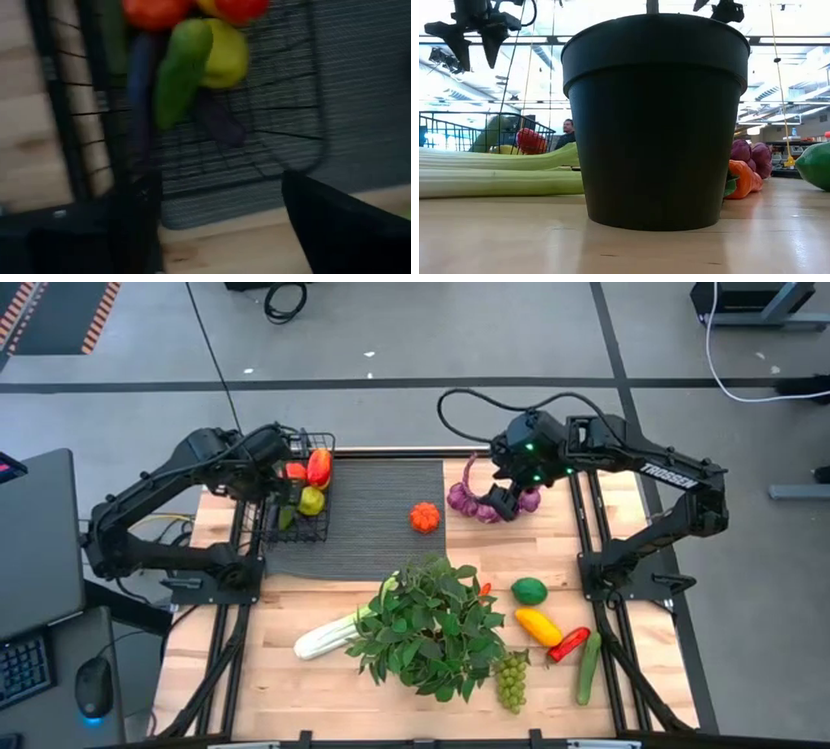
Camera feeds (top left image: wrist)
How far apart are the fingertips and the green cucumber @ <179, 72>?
Approximately 143 mm.

